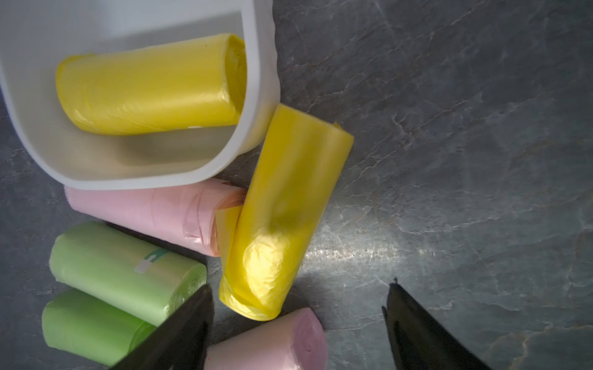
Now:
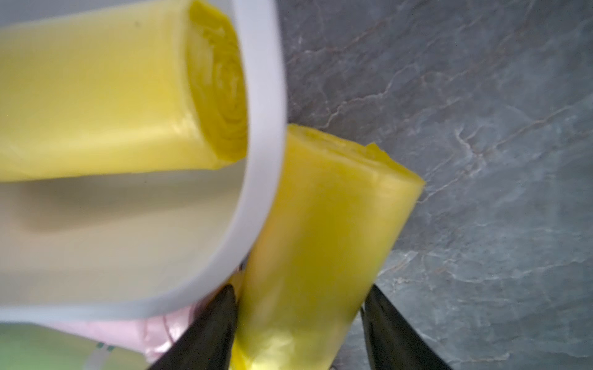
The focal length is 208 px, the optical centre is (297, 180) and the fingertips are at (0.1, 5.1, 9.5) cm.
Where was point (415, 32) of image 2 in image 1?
[361, 53]
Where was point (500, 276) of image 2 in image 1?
[435, 229]
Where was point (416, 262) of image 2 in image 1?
[371, 215]
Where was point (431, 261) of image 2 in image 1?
[382, 214]
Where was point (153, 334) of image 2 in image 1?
[190, 223]
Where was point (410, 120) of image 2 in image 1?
[361, 109]
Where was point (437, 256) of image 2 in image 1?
[386, 210]
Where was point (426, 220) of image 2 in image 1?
[376, 181]
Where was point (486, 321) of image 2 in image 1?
[429, 270]
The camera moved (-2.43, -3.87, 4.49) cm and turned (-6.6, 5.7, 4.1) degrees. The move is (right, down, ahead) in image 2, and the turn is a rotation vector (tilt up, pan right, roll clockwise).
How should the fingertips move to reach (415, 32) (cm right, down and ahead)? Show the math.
Match in image 1: (361, 53)
Lens distortion: small
With the camera's turn undone = (361, 53) rotated by (6.6, -5.7, -4.1) degrees = (333, 17)
Parallax in x = 333 - 415 = -82 px
Pixels from centre = 333 - 297 = 36 px
Depth = (focal length · move right - pixels from centre · move ahead) / parallax = (208 · (-2.43) - 36 · 4.49) / (-82) = (-505.44 - 161.64) / (-82) = -667.08 / (-82) = 8.1 cm
Right of the camera ≈ 4.6 cm
Down from the camera ≈ -5.4 cm
Offset = (right, down, depth) - fingertips = (4.6, -5.4, 8.1) - (0.1, 5.1, 9.5) = (4.5, -10.5, -1.4) cm
Between the fingers? no
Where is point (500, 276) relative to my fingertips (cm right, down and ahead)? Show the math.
Match in image 1: (435, 229)
Lens distortion: small
With the camera's turn undone = (435, 229) rotated by (6.6, -5.7, -4.1) degrees = (407, 194)
Parallax in x = 407 - 500 = -93 px
Pixels from centre = 407 - 297 = 110 px
Depth = (focal length · move right - pixels from centre · move ahead) / parallax = (208 · (-2.43) - 110 · 4.49) / (-93) = (-505.44 - 493.9) / (-93) = -999.34 / (-93) = 10.7 cm
Right of the camera ≈ 10.5 cm
Down from the camera ≈ 4.6 cm
Offset = (right, down, depth) - fingertips = (10.5, 4.6, 10.7) - (0.1, 5.1, 9.5) = (10.4, -0.5, 1.2) cm
Between the fingers? no
